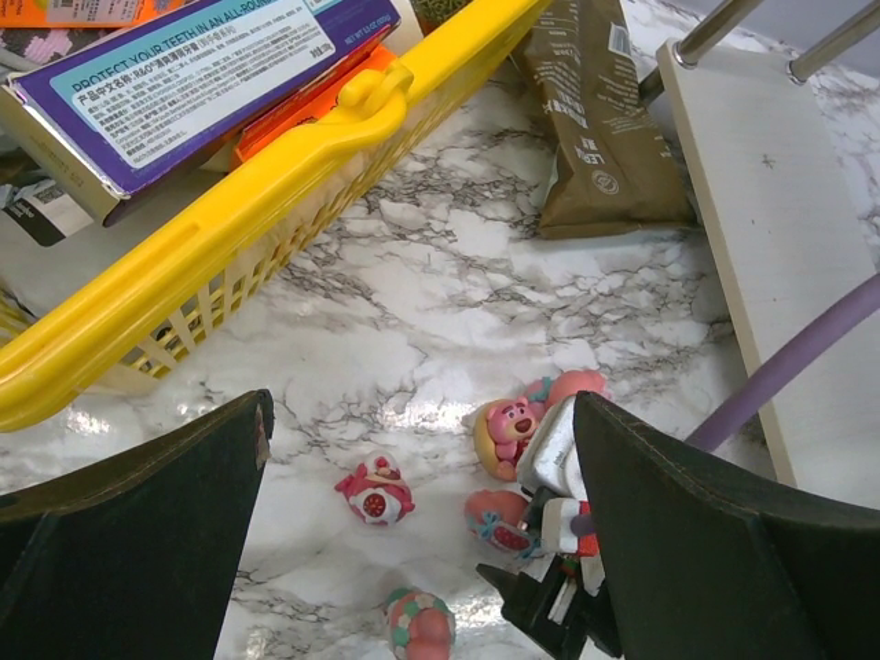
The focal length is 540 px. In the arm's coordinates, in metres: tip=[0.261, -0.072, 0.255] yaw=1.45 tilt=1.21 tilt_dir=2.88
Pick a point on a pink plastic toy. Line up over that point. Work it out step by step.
Pink plastic toy: at (377, 494)
Where the gripper would land: (308, 465)
Offset right in the image ≈ 0.035 m
Offset up in the image ≈ -0.020 m
Image right, in the arm's axes = (cos(yaw), sin(yaw)) = (cos(1.45), sin(1.45)) = (0.121, 0.993)
Image up, in the arm's axes = (-sin(yaw), cos(yaw)) = (-0.993, 0.121)
Move = offset right × image right + offset up × image up = 0.035 × (0.121, 0.993) + (-0.020) × (-0.993, 0.121) = (0.024, 0.032) m
Goal = tip + move = (0.261, -0.072) + (0.024, 0.032) = (0.285, -0.040) m
Length of the move = √(0.024² + 0.032²) = 0.040 m
Lined up to begin with (within 0.02 m)? 0.040 ≥ 0.02, so no
